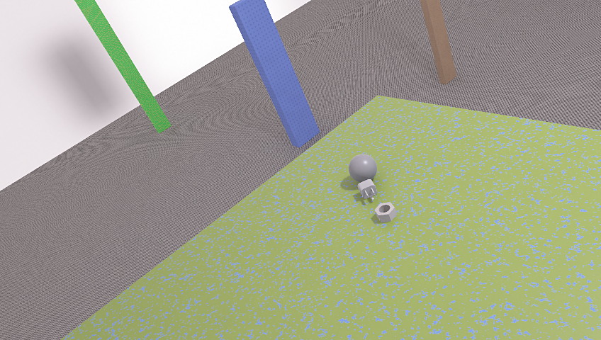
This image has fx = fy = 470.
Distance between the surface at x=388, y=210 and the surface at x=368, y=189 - 0.06m
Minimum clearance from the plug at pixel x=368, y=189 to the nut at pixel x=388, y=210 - 0.03m
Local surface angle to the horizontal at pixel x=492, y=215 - 0°
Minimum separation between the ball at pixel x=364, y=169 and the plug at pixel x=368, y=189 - 0.01m
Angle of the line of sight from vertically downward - 60°
